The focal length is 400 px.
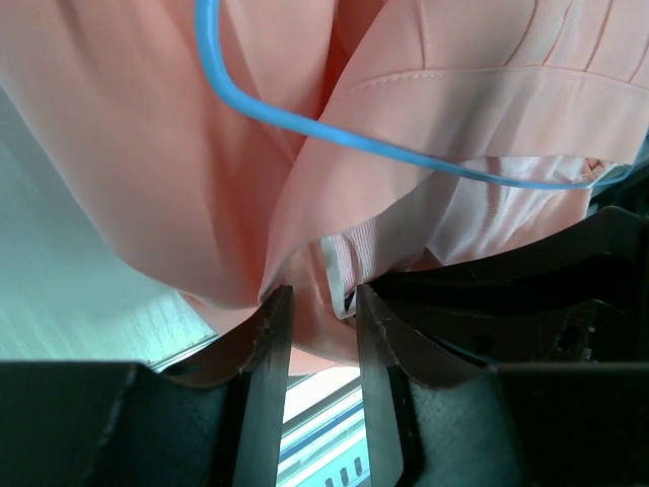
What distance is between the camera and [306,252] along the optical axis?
0.476ft

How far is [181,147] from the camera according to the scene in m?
0.11

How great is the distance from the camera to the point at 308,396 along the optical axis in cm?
21.1

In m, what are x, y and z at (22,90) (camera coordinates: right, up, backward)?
(-0.069, 0.035, -0.089)

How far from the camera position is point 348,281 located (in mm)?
158

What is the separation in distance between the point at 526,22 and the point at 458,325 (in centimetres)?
10.7

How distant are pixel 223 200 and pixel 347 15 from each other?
0.223 ft

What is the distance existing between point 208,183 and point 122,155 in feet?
0.08

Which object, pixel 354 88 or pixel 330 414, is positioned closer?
pixel 354 88

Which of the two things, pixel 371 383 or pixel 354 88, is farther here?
pixel 354 88

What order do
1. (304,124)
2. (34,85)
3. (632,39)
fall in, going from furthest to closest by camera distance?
(632,39) > (304,124) > (34,85)

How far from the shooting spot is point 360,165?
0.388 feet

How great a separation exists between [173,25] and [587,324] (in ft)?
0.45

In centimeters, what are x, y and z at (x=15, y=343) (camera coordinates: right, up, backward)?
(-10.0, -3.1, -12.5)

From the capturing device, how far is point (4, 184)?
10.8 centimetres

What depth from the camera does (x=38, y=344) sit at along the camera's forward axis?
0.423ft

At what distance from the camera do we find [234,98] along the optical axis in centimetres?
10.5
